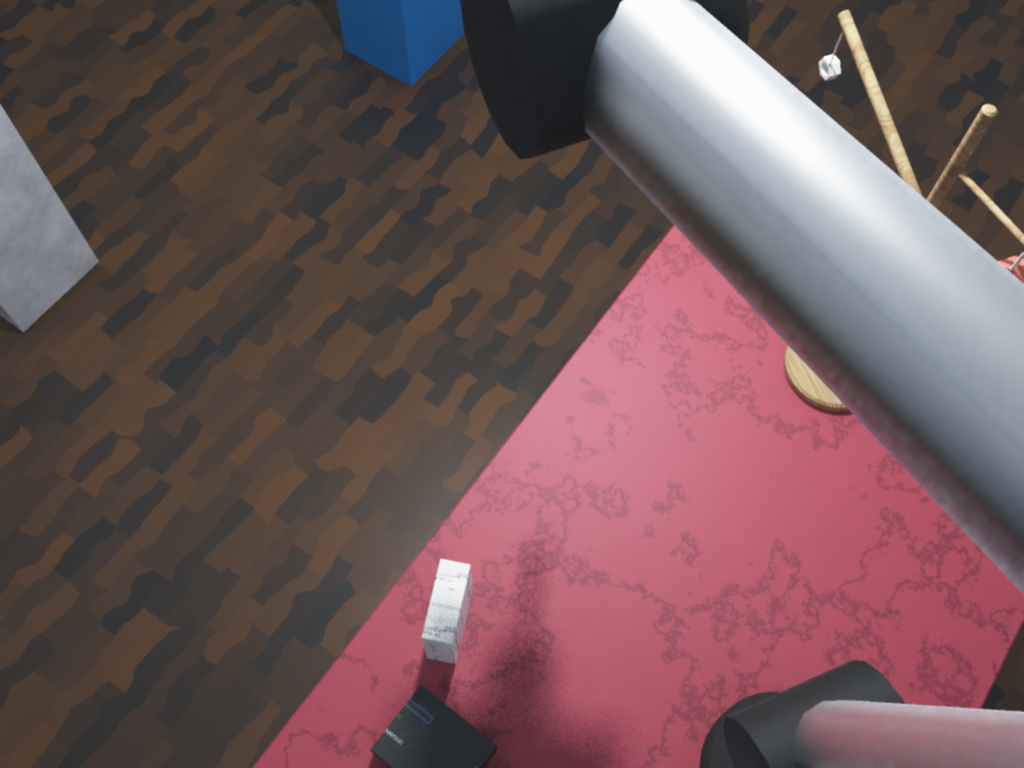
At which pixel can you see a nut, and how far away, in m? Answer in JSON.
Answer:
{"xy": [828, 68], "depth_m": 0.960}

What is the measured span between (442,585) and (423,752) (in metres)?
0.149

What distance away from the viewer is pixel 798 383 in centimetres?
110.7

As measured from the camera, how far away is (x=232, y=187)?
2.048 meters

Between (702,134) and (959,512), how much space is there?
0.615 feet

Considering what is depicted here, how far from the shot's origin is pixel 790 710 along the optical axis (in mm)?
777

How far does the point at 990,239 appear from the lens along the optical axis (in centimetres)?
200.8

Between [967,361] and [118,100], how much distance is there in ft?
6.930

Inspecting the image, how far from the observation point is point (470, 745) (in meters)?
0.925

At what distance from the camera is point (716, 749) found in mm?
918

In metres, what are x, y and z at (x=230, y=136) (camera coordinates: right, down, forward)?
(-0.575, -0.506, 2.106)

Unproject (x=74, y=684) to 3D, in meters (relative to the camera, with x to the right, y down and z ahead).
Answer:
(-0.684, 0.470, 1.612)

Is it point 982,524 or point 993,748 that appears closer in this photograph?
point 982,524

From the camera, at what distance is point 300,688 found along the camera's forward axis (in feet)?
5.291

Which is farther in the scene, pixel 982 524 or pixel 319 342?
pixel 319 342

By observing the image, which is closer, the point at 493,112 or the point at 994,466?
the point at 994,466

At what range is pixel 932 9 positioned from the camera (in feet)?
7.495

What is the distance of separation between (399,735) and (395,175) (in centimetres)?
136.0
